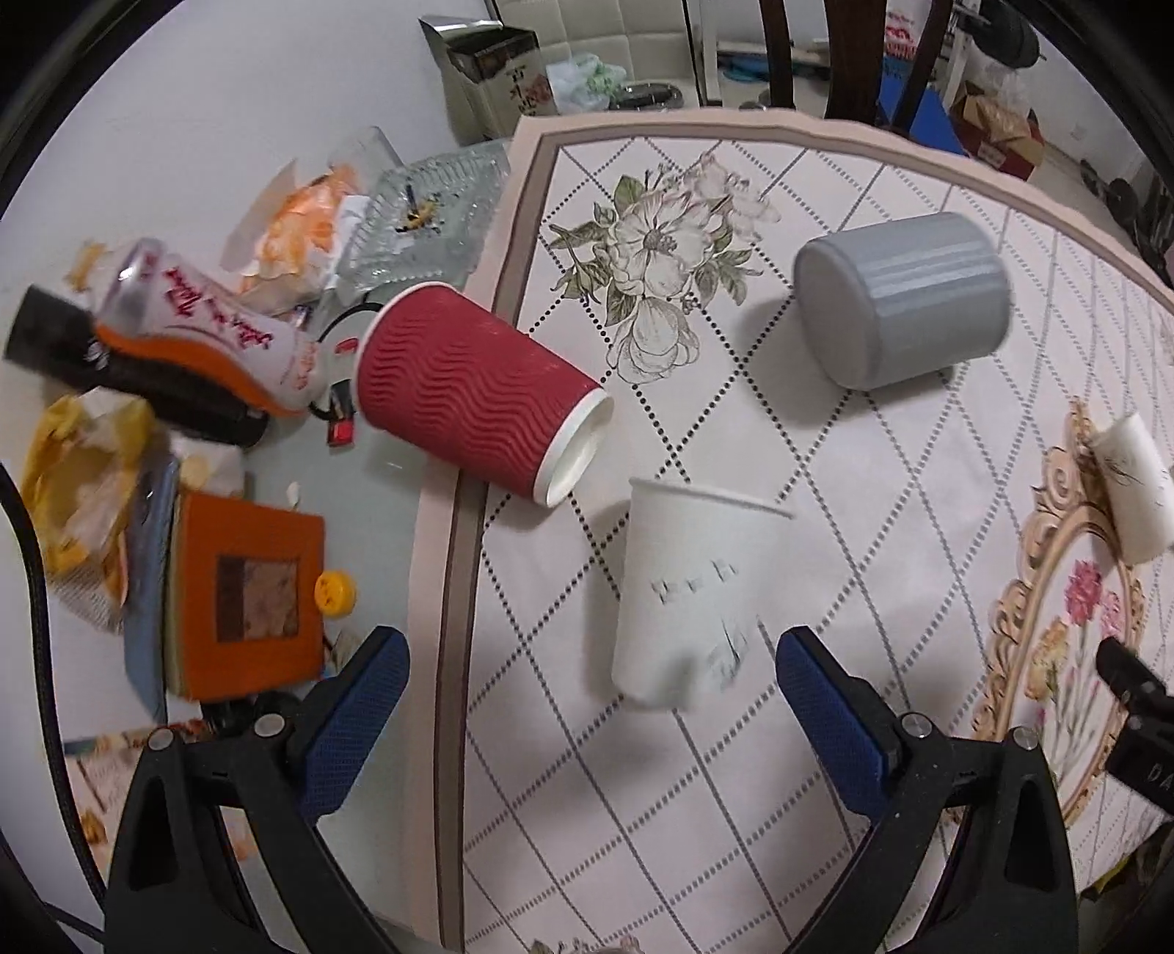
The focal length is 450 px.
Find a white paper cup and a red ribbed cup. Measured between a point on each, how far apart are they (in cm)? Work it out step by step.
White paper cup: at (703, 548), depth ≈ 15.9 cm
Red ribbed cup: at (446, 376), depth ≈ 18.3 cm
Offset across the image ≈ 12.5 cm
Depth offset = 18.3 - 15.9 = 2.4 cm
Distance = √(offset across the image² + depth offset²) = √(12.5² + 2.4²) = 12.7 cm
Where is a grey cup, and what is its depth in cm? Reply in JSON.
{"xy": [899, 299], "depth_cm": 14.6}
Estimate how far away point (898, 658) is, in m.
0.19
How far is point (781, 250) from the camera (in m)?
0.24
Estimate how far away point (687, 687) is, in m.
0.17
